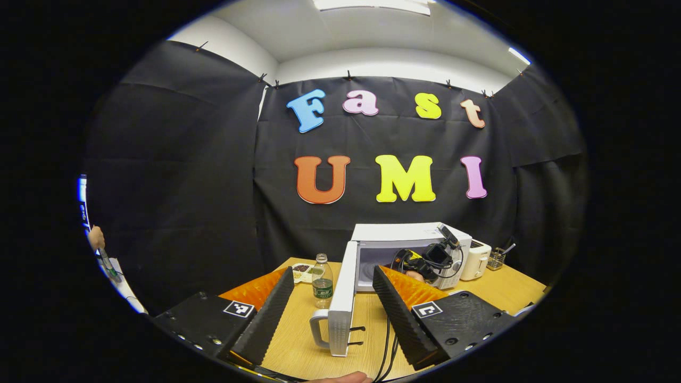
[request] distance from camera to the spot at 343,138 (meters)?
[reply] Looks like 0.916 m.
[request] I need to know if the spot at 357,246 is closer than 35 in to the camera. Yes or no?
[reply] Yes
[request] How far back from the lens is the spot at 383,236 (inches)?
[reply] 19.9 in, roughly.
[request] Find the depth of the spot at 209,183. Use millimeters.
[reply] It's about 621 mm away.
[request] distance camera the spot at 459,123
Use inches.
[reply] It's roughly 32.1 in from the lens.
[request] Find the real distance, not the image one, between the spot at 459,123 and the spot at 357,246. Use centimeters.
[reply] I get 108.7 cm.
